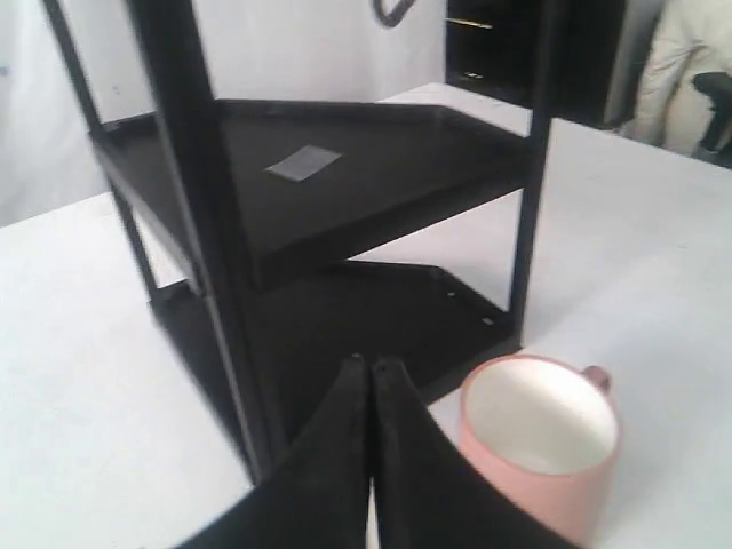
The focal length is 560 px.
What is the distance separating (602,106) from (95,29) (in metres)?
2.259

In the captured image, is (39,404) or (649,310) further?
(649,310)

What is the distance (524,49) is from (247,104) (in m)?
2.511

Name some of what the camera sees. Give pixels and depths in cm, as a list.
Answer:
- pink mug (538, 446): 35.8 cm

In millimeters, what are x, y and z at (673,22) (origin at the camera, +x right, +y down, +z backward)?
(753, -555, -1389)

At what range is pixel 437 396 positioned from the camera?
16.24 inches

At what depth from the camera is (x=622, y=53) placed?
2355 millimetres

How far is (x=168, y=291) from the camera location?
515mm

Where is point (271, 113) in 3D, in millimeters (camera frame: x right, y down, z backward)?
(-74, -107, -446)

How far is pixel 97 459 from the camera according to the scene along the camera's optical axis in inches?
15.33

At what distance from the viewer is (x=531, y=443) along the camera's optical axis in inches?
14.13

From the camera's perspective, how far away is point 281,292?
1.721ft

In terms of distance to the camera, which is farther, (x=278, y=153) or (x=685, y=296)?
(x=685, y=296)

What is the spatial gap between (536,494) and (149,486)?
0.245 meters

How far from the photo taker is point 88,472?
1.245ft

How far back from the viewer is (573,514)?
0.281 meters

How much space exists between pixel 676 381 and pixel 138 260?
43.4 centimetres

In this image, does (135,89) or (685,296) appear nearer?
(685,296)
